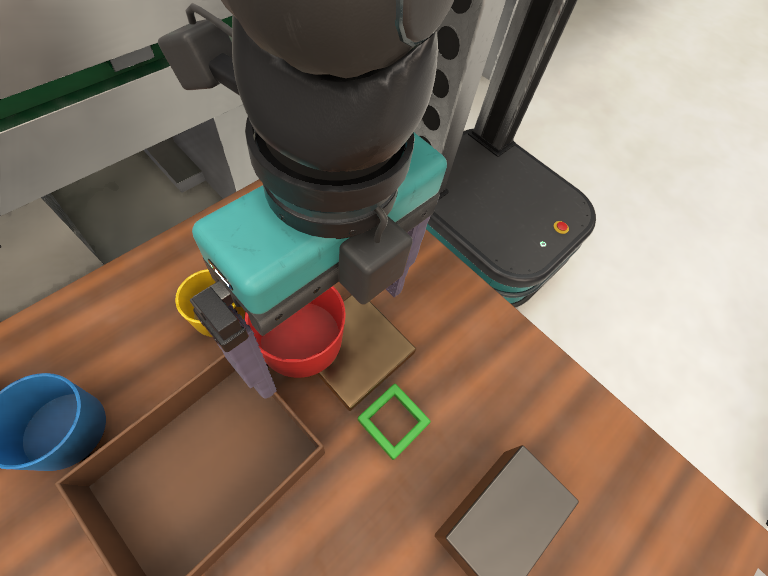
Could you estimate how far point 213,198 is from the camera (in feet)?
5.098

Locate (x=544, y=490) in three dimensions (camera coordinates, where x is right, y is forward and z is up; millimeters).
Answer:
(131, 339, -165)

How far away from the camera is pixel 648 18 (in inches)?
98.21

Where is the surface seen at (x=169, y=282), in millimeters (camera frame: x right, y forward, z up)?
(-229, 445, 6)

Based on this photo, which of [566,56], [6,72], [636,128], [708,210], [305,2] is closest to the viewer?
[305,2]

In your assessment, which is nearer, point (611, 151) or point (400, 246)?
point (400, 246)

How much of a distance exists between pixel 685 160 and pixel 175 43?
7.607 ft

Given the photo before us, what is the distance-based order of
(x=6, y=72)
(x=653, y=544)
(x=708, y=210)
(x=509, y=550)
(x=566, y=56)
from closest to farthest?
(x=509, y=550), (x=653, y=544), (x=6, y=72), (x=708, y=210), (x=566, y=56)

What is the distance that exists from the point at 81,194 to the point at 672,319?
217.3 centimetres

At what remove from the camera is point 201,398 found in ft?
1.275

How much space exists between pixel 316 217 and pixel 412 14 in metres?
0.088

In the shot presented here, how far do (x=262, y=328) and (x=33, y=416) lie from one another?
1.016 ft

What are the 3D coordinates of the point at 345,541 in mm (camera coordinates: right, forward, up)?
(-32, 348, -212)

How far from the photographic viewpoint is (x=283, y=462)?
0.369m

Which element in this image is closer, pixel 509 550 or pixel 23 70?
pixel 509 550

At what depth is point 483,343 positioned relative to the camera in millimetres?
446

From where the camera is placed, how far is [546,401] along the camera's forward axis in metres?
0.422

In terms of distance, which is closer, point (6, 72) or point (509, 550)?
point (509, 550)

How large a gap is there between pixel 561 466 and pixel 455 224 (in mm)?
939

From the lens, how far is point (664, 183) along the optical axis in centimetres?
182.4

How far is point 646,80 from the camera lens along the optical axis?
7.167 ft

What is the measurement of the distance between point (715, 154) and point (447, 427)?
2281 mm

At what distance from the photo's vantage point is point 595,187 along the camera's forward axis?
1.771 meters
